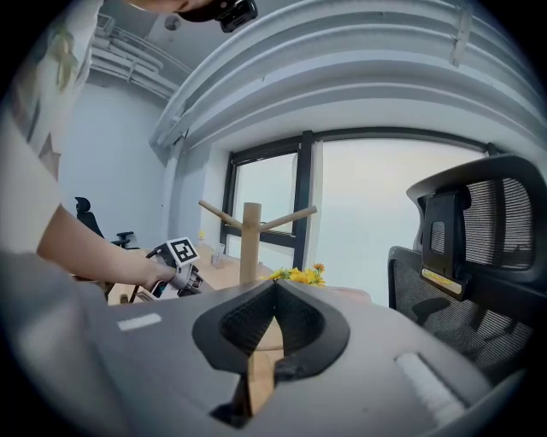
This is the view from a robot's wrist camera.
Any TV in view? no
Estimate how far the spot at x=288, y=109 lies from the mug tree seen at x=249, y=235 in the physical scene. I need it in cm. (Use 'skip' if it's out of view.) 95.2 cm
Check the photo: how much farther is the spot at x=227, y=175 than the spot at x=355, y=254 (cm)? 56.2 cm
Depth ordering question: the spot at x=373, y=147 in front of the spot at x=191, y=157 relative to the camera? yes
